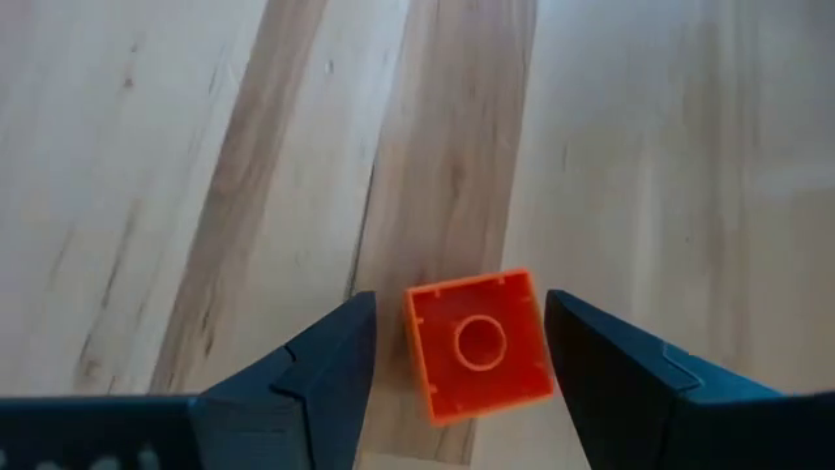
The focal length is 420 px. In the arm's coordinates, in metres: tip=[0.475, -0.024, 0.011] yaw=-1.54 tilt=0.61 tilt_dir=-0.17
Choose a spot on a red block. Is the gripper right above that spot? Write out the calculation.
Red block: at (476, 345)
Spot straight below the gripper: (466, 309)
Offset right in the image ≈ 0.003 m
Offset up in the image ≈ -0.009 m
Image right, in the arm's axes = (cos(yaw), sin(yaw)) = (cos(-1.54), sin(-1.54)) = (0.031, -1.000)
Image up, in the arm's axes = (-sin(yaw), cos(yaw)) = (1.000, 0.031)
Move = offset right × image right + offset up × image up = 0.003 × (0.031, -1.000) + (-0.009) × (1.000, 0.031) = (-0.009, -0.003) m
New position = tip + move = (0.475, -0.024) + (-0.009, -0.003) = (0.466, -0.027) m
Length of the move = √((-0.009)² + (-0.003)²) = 0.009 m
Lined up (within 0.02 m)? 0.009 < 0.02, so yes
